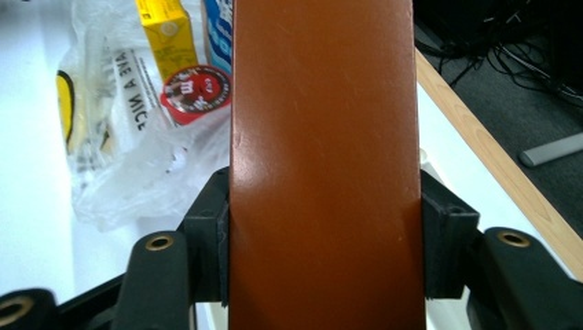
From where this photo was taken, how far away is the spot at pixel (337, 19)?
0.080 metres or so.

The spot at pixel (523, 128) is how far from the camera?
I'd estimate 1.345 metres.

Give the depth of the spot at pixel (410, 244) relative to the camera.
Roughly 0.076 metres.

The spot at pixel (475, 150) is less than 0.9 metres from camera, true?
Yes

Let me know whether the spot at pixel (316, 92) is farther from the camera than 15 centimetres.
No

